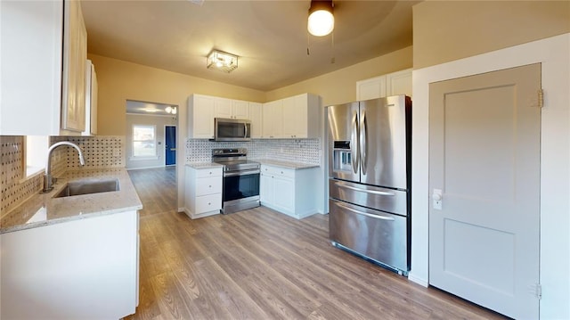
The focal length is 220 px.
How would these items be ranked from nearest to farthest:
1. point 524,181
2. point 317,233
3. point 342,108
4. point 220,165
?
point 524,181, point 342,108, point 317,233, point 220,165

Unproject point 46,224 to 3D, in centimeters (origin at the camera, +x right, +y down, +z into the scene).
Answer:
(-130, 35, 122)

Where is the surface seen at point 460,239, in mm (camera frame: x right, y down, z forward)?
(1440, 652, 1837)

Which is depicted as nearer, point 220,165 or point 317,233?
point 317,233

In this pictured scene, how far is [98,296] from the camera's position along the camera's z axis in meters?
1.40

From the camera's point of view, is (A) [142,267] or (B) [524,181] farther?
(A) [142,267]

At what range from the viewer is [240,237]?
3039 mm

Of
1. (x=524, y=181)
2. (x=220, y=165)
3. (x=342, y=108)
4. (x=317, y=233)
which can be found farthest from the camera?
(x=220, y=165)

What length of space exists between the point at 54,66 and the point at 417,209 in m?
2.68

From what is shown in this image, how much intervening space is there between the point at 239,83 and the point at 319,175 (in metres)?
2.47

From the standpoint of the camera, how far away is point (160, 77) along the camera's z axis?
3.77 m

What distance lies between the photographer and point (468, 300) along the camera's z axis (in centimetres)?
182

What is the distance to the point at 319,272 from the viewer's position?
225 cm

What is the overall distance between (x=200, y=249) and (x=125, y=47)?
9.08 ft

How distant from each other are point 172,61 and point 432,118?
3.53 m

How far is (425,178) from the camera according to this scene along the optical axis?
200 cm

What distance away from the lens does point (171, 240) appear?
115 inches

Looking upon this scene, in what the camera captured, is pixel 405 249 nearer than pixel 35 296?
No

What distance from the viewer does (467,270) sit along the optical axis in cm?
181

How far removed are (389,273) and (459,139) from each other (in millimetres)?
1420

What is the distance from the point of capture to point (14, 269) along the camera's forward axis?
3.81 ft

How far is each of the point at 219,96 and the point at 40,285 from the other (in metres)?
3.77

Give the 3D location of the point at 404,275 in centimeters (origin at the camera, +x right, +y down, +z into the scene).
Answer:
(117, 113, 219)
